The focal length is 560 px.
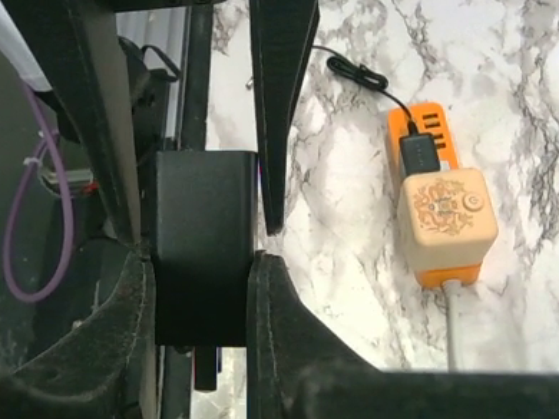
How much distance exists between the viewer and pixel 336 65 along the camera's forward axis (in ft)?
1.850

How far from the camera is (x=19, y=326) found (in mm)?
507

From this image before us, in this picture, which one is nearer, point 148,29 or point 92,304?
point 92,304

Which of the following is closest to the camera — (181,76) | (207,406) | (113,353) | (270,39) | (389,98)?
(113,353)

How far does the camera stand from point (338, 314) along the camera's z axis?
46.7cm

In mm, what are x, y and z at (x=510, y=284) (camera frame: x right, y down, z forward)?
(182, 59, 456)

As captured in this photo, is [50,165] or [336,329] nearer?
[336,329]

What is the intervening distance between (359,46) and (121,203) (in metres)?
0.480

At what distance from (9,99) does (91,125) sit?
574 mm

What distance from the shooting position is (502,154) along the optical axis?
507 mm

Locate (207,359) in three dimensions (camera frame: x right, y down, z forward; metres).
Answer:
(-0.018, 0.038, 0.142)

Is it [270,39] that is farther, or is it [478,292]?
[478,292]

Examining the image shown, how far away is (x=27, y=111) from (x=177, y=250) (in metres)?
0.568

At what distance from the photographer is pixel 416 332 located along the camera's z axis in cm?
45.2

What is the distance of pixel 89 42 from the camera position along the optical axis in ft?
0.437

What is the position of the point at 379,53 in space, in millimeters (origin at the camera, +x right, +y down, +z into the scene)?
(102, -160, 580)

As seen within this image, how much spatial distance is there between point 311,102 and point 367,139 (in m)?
0.073

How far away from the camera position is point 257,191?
0.458ft

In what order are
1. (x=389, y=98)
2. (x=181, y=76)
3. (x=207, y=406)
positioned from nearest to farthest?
1. (x=207, y=406)
2. (x=389, y=98)
3. (x=181, y=76)

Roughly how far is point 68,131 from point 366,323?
0.991 ft

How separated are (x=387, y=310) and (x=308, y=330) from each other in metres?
0.384

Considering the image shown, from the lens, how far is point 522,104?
0.526 m

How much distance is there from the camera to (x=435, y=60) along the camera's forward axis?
1.851 ft
